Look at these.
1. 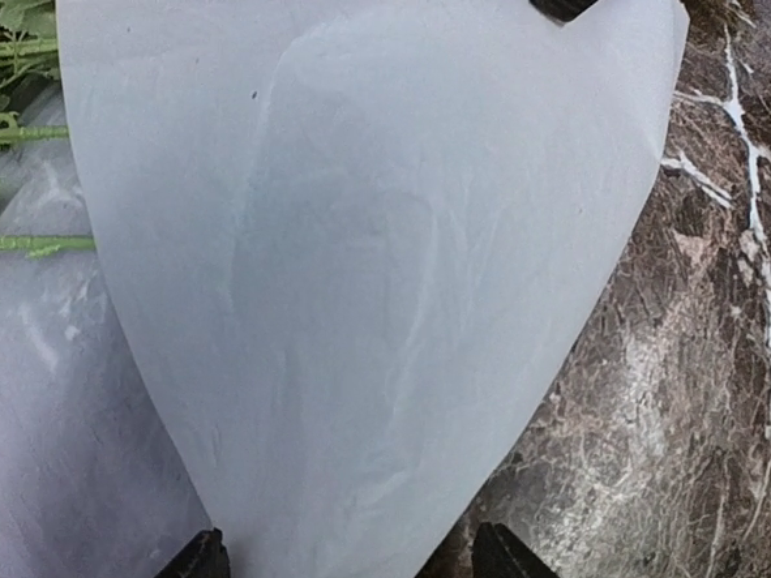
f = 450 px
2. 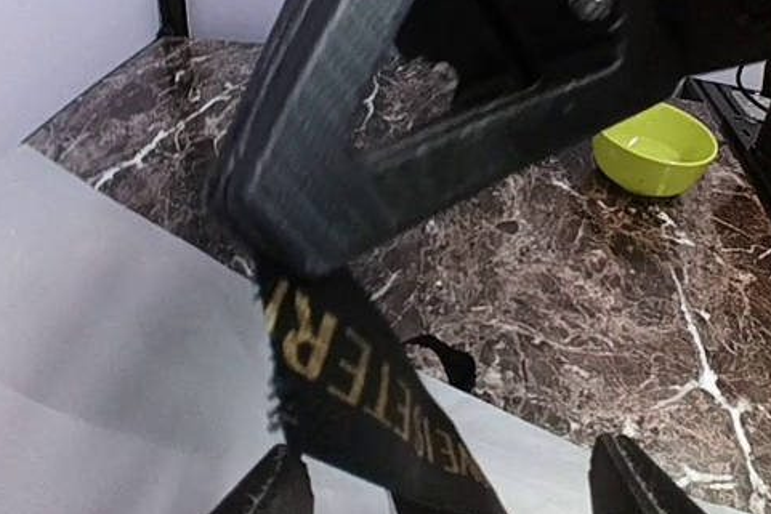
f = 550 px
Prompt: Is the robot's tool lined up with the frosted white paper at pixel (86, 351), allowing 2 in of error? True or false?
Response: false

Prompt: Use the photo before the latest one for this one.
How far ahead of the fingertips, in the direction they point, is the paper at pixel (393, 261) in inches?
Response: The along-axis distance from the fingertips to the paper at pixel (393, 261) works out to 3 in.

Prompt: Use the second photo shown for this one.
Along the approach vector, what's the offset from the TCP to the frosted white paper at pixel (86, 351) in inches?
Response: Depth-wise, along the approach, the frosted white paper at pixel (86, 351) lies in front of the fingers by 2 in.

